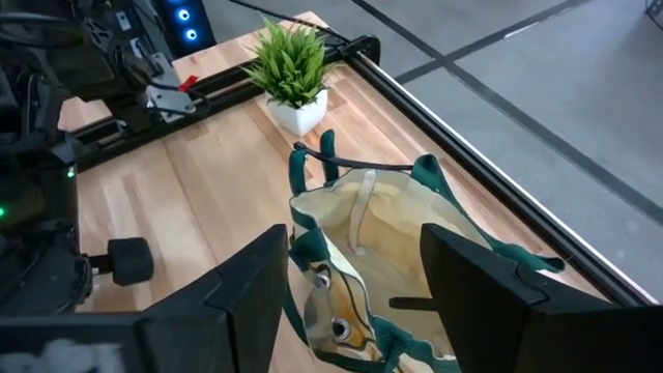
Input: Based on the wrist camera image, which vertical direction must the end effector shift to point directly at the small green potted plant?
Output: up
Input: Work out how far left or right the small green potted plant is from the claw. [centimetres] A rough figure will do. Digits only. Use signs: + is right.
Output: -7
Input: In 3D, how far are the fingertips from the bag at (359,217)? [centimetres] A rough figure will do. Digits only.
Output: 24
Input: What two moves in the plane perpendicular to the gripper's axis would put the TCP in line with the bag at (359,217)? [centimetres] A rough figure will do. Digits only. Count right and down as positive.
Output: 2, 10
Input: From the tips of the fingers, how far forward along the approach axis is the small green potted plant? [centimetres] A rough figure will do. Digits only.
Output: 35
